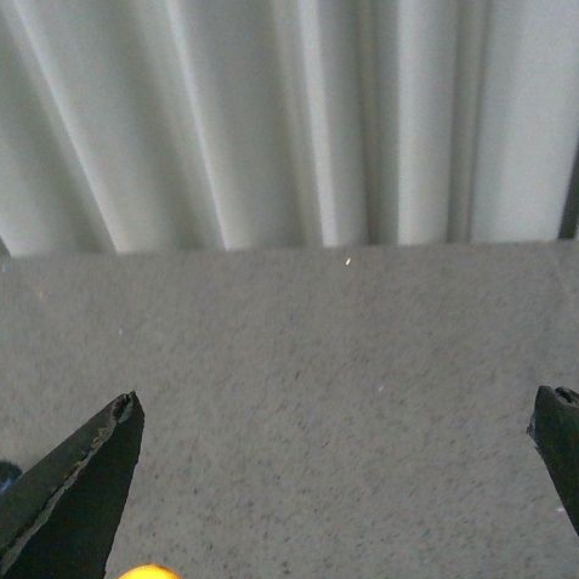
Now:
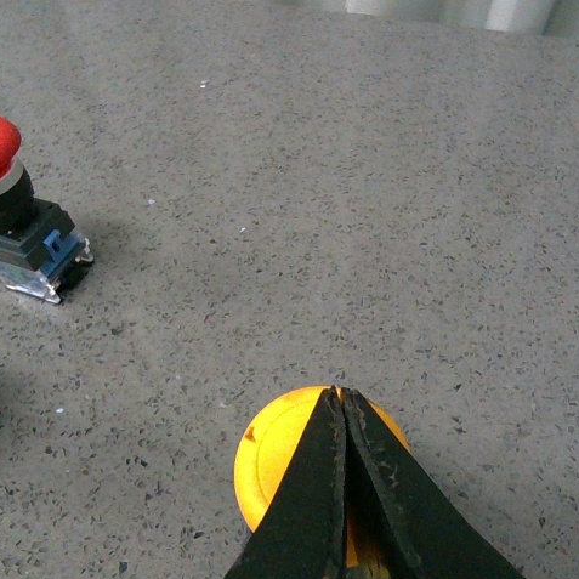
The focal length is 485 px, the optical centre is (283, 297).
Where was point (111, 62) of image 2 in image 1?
[53, 322]
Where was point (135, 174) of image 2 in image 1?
[71, 414]
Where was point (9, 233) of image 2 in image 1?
out of view
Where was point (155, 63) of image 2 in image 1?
[86, 318]
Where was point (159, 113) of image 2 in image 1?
[88, 360]
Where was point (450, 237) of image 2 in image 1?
[290, 423]
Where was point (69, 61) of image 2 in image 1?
[23, 326]
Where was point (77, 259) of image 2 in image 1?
hidden
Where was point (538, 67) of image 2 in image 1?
[355, 273]
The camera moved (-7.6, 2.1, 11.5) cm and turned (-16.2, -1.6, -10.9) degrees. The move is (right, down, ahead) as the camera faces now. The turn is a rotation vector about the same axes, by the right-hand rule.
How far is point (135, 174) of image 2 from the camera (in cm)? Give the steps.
Match in image 1: (71, 414)
Lens distortion: small
Corrected for the turn = (71, 414) rotated by (16.2, 1.6, 10.9) degrees = (85, 235)
Parallax in y = 235 - 174 = 61 px
Pixels from centre = 235 - 297 = -62 px
Depth = (focal length * move down - pixels from centre * move ahead) / parallax = (485 * 2.1 - (-62) * 11.5) / 61 = (1018.5 - (-713)) / 61 = 1731.5 / 61 = 28.4 cm
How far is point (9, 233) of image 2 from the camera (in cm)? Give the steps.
Match in image 1: out of view, so can't triangulate
Estimated depth ≈ 19.2 cm
